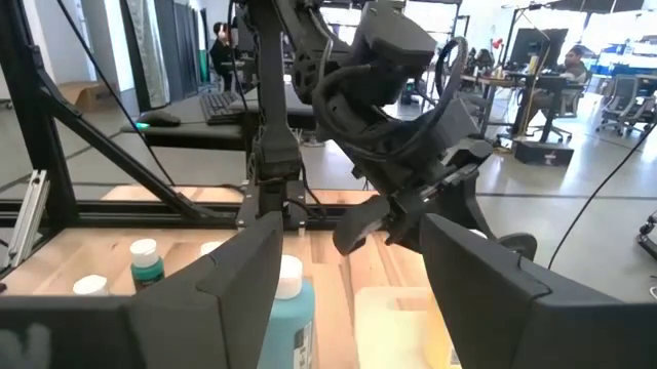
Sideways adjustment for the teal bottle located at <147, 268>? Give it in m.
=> Should be 0.212 m to the left.
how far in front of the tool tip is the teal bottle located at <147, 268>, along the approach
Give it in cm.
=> Approximately 22.1 cm.
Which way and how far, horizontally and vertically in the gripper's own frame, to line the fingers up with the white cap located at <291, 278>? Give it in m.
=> It's 0.037 m to the left and 0.096 m down in the gripper's frame.
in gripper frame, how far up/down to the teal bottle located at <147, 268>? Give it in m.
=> It's 0.162 m down in the gripper's frame.
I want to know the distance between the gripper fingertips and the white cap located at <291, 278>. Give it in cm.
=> 15.2 cm in a straight line.
